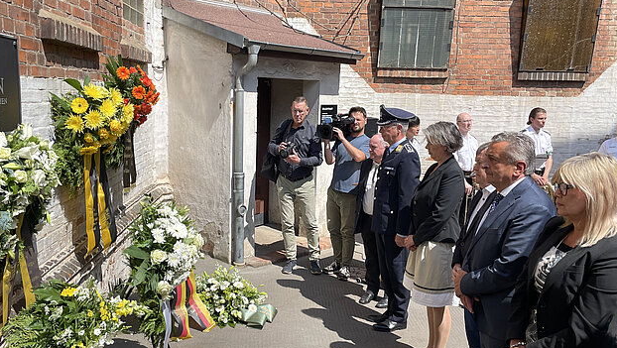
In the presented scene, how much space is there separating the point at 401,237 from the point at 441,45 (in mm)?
5176

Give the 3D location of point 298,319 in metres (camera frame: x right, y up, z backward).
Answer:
(-0.10, -1.42, -5.12)

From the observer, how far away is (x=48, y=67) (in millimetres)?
3491

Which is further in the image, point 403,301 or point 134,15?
point 134,15

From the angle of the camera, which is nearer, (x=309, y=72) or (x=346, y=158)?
(x=346, y=158)

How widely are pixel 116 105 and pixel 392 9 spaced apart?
5.86 m

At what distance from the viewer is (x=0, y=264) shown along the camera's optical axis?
8.84 ft

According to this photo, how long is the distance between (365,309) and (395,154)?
5.57 ft

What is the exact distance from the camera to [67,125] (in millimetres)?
3602

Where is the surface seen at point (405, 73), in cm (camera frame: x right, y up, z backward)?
(158, 164, -877)

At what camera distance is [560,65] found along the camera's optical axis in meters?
8.95

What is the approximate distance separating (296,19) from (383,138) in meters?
4.01

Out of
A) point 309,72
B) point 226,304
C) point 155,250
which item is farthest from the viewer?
point 309,72

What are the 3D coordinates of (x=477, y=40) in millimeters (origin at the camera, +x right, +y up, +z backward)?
(2765, 2190, -8822)

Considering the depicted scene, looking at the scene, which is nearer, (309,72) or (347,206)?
(347,206)

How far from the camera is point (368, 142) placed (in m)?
5.98

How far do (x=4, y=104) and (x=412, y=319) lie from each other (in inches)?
157

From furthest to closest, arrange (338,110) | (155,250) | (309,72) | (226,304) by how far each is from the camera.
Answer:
1. (338,110)
2. (309,72)
3. (226,304)
4. (155,250)

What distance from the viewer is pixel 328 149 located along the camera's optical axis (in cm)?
621

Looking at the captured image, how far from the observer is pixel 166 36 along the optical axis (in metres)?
6.64

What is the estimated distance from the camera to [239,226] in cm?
648

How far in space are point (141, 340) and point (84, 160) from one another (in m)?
1.67

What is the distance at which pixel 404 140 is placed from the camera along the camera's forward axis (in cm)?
492
